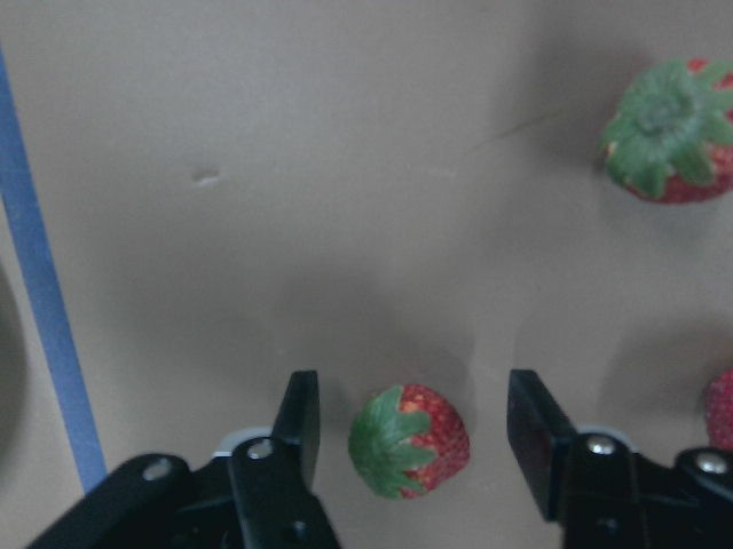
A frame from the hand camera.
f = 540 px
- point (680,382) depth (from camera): 16 cm
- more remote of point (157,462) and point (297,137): point (297,137)
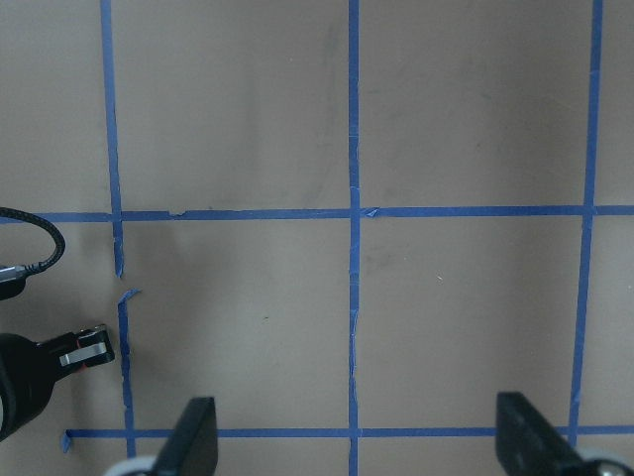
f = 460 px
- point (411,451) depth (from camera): 50 cm
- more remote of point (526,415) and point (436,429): point (436,429)
